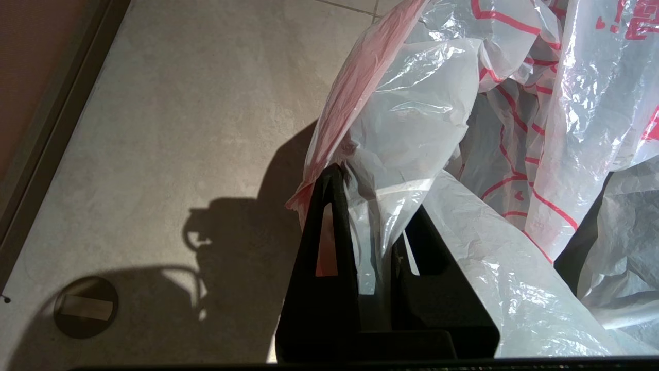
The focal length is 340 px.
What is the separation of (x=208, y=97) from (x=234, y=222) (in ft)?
0.525

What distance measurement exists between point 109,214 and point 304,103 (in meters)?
0.262

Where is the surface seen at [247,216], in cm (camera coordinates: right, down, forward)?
(-9.6, 3.4, 39.3)

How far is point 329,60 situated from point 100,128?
29.1cm

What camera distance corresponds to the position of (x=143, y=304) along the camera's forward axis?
35.8 centimetres

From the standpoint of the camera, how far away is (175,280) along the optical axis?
37.0cm

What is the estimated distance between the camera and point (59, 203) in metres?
0.375

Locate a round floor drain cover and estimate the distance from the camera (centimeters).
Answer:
(86,307), 35.3 centimeters

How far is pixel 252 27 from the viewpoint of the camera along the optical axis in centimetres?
43.8

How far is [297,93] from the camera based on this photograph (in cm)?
42.8

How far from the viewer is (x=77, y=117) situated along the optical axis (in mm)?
393

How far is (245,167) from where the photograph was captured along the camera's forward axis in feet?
1.329

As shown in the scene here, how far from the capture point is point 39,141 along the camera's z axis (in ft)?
1.179

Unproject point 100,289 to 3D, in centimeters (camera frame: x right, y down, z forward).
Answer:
(-24.7, 11.0, 35.9)

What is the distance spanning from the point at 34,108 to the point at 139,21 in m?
0.163
